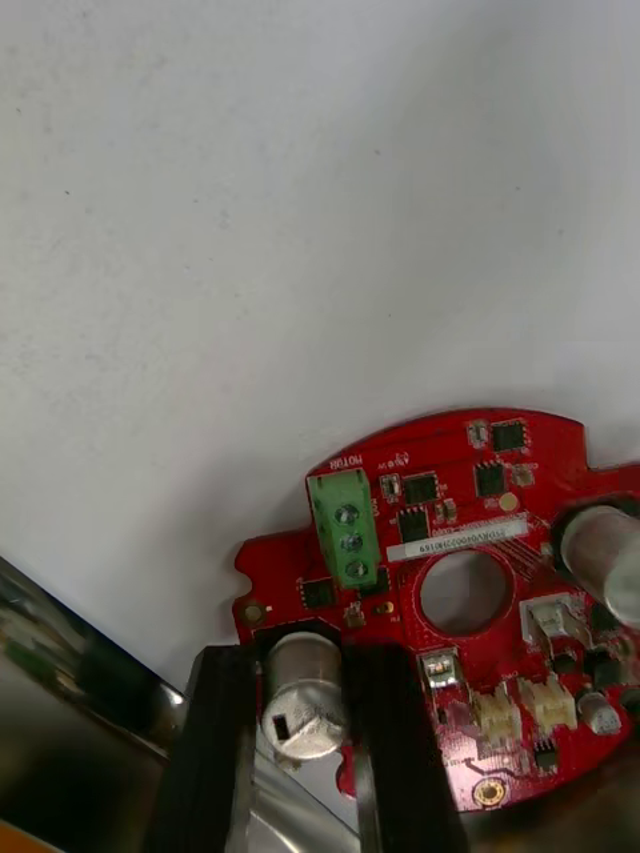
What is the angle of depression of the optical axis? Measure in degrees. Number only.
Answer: 68
